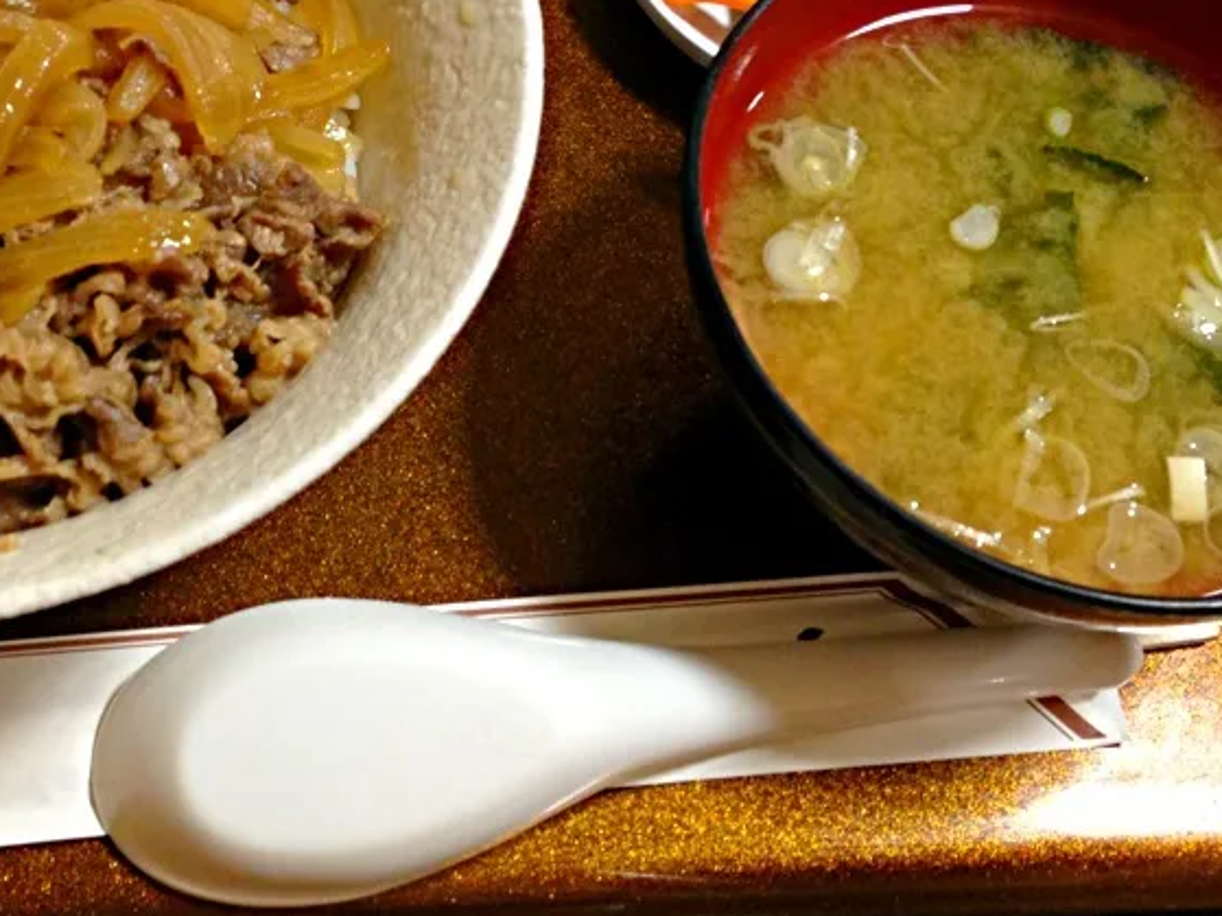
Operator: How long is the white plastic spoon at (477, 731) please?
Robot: At its longest, the white plastic spoon at (477, 731) measures roughly 12.8 cm.
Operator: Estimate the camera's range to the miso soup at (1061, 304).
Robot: The miso soup at (1061, 304) lies at roughly 22.4 cm from the camera.
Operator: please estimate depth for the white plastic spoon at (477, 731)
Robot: The depth of the white plastic spoon at (477, 731) is 20.7 cm.
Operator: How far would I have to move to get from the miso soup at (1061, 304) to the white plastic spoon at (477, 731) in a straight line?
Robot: The miso soup at (1061, 304) and the white plastic spoon at (477, 731) are 9.4 cm apart.
